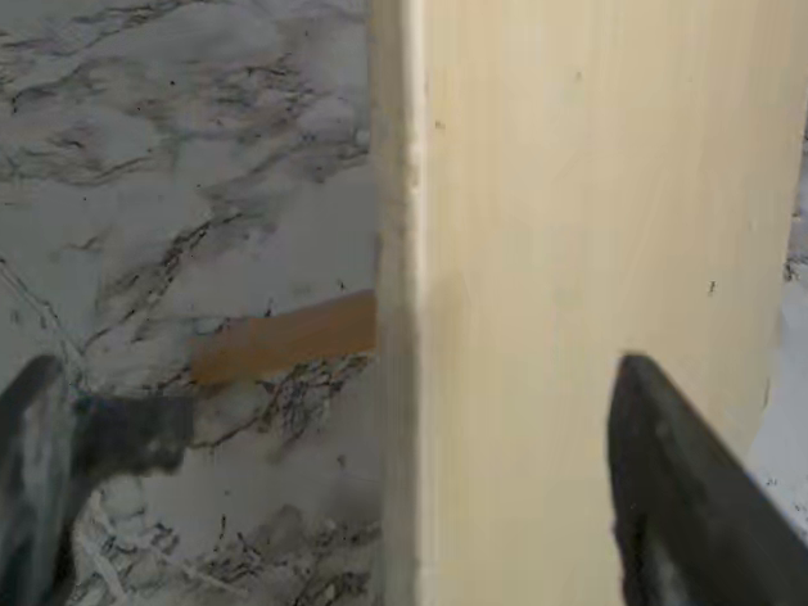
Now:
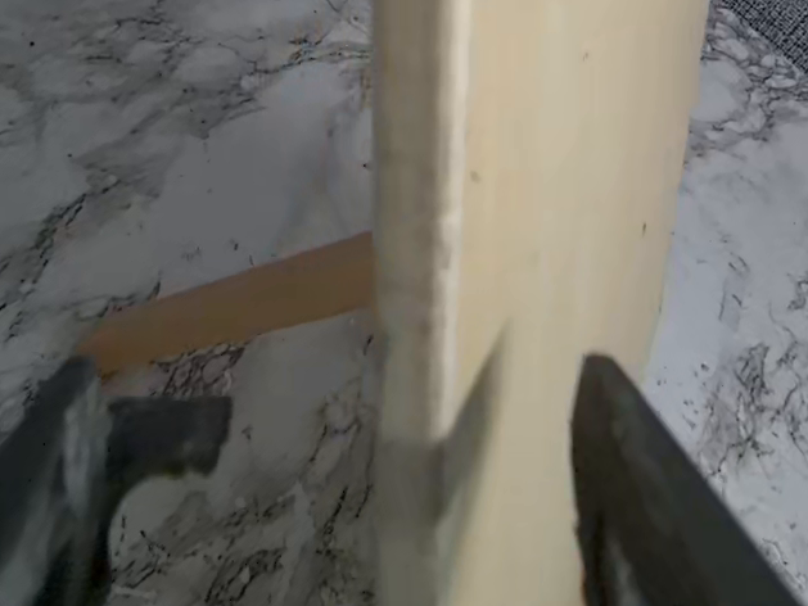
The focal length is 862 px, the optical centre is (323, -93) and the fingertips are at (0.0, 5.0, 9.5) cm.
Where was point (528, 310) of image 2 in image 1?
[515, 269]
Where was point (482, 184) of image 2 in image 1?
[448, 132]
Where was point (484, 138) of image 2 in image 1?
[449, 95]
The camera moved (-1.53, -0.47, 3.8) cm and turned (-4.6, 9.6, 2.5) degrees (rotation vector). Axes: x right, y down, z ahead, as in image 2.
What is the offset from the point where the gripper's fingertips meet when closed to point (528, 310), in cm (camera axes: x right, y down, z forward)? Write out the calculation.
Match in image 1: (515, 269)
Lens distortion: small
With the camera's turn undone = (515, 269) rotated by (4.6, -9.6, -2.5) degrees = (377, 177)
Shift in x = 377 - 528 = -151 px
Pixels from centre = 377 - 323 = 54 px
Depth = (focal length * move right - pixels from centre * move ahead) / shift = (862 * (-1.53) - 54 * 3.8) / (-151) = (-1318.86 - 205.2) / (-151) = -1524.06 / (-151) = 10.1 cm
Right of the camera ≈ 2.4 cm
Down from the camera ≈ 4.4 cm
Offset = (right, down, depth) - fingertips = (2.4, 4.4, 10.1) - (0.0, 5.0, 9.5) = (2.4, -0.6, 0.6) cm
Would the fingertips close on that exact spot? maybe
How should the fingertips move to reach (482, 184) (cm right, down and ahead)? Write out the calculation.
Match in image 1: (448, 132)
Lens distortion: small
With the camera's turn undone = (448, 132) rotated by (4.6, -9.6, -2.5) degrees = (310, 55)
Shift in x = 310 - 482 = -172 px
Pixels from centre = 310 - 323 = -13 px
Depth = (focal length * move right - pixels from centre * move ahead) / shift = (862 * (-1.53) - (-13) * 3.8) / (-172) = (-1318.86 - (-49.4)) / (-172) = -1269.46 / (-172) = 7.4 cm
Right of the camera ≈ 1.4 cm
Down from the camera ≈ 2.2 cm
Offset = (right, down, depth) - fingertips = (1.4, 2.2, 7.4) - (0.0, 5.0, 9.5) = (1.4, -2.8, -2.1) cm
Would the fingertips close on that exact spot? no
